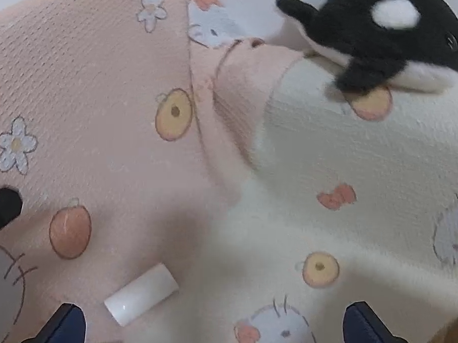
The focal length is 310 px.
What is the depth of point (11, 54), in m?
0.239
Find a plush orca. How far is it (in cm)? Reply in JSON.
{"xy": [388, 29], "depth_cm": 22.4}
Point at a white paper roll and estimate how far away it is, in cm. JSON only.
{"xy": [156, 283], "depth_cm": 40.6}
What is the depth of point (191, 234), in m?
0.465
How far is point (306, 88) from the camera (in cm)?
32.2
